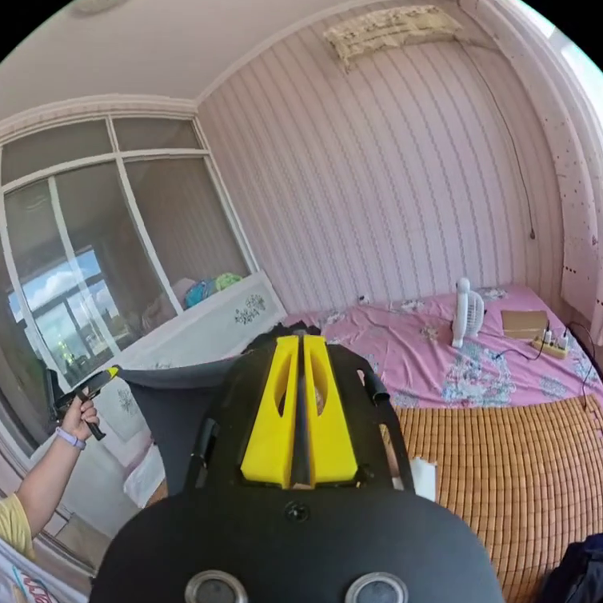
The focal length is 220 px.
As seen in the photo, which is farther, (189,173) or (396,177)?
(189,173)

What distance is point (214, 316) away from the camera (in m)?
1.849

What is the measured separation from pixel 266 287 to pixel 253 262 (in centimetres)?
32.0

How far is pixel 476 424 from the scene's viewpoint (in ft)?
2.041

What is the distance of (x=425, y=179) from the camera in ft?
4.849

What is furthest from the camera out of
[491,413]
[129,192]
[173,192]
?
[173,192]

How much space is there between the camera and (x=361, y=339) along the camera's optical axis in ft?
5.051

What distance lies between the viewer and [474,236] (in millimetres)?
1446

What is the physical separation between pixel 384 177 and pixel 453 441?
181.6cm

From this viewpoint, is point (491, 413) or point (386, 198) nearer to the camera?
point (491, 413)

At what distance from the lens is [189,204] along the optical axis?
198.7 centimetres

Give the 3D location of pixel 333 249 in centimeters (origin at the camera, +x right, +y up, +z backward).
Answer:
(29.1, 49.1, -206.9)

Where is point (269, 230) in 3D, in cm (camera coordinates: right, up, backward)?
(-32.3, 73.5, -227.0)

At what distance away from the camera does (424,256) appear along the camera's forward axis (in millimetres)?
1713

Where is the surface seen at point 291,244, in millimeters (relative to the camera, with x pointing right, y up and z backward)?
(-100, 575, -2230)

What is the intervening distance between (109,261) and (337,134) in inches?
81.25

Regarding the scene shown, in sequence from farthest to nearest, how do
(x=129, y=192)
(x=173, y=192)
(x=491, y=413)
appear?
(x=173, y=192) → (x=129, y=192) → (x=491, y=413)

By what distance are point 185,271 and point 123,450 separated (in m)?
1.536

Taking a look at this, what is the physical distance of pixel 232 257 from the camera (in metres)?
2.337

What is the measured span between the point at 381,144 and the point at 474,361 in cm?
167.5

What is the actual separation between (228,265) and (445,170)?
2159mm

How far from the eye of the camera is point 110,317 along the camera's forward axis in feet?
4.284

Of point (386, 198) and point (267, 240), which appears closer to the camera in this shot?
point (386, 198)
